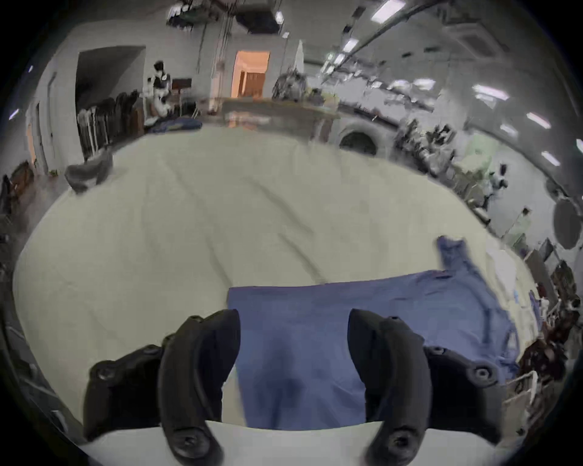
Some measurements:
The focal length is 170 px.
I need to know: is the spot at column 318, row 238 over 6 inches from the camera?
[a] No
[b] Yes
b
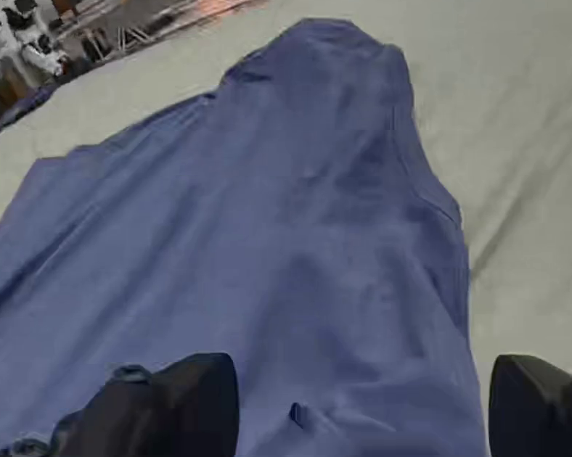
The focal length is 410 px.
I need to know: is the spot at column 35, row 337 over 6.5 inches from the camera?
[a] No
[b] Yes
b
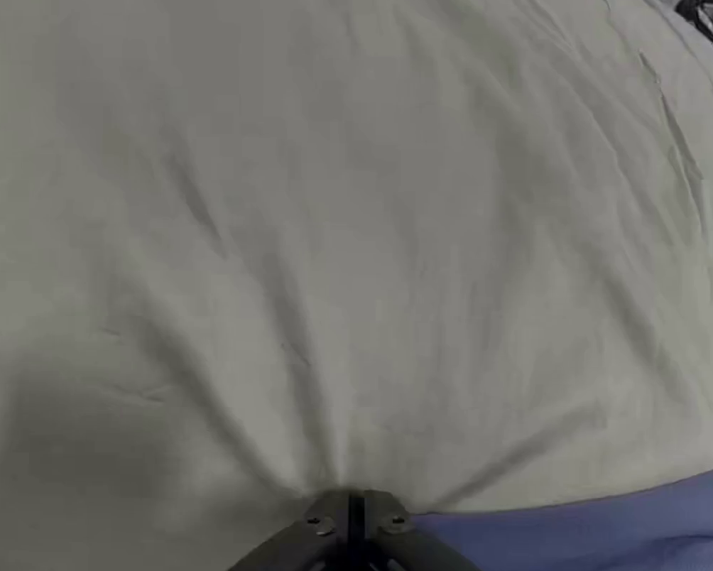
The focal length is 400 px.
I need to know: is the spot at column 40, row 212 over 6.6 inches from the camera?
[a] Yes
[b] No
b
